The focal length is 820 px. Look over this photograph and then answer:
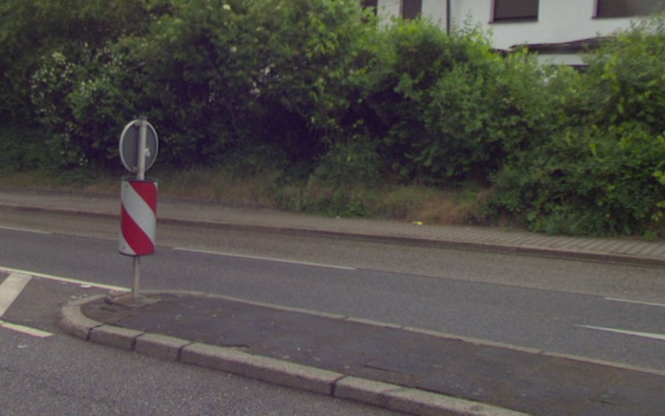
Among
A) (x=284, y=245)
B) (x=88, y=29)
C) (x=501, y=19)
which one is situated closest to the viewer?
(x=284, y=245)

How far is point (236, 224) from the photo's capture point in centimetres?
1576

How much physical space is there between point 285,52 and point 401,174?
344 cm

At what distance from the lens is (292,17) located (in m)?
16.3

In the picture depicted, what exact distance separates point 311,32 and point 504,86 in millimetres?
3925

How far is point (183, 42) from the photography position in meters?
16.8

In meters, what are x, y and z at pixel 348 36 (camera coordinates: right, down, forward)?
(0.30, -3.30, 16.23)

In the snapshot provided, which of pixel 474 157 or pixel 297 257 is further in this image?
pixel 474 157

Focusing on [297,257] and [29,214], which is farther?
[29,214]

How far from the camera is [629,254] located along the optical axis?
12092mm

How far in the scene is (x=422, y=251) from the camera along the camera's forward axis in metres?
13.1

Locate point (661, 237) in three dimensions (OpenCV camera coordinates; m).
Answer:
(4.77, 0.38, 13.11)

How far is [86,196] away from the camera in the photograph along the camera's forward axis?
20248 millimetres

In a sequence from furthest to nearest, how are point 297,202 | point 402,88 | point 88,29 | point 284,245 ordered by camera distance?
point 88,29
point 297,202
point 402,88
point 284,245

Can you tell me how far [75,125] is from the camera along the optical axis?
19.9 meters

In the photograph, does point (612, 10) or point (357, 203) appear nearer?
point (357, 203)

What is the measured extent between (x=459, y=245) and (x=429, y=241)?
52 centimetres

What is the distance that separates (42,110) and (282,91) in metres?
7.74

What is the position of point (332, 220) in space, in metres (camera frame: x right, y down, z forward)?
(-0.03, 0.23, 15.99)

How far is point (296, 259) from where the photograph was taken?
11.5 meters

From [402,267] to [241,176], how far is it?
25.8 ft

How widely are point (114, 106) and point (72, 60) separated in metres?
2.76

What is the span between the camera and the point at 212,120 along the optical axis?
18.5 m
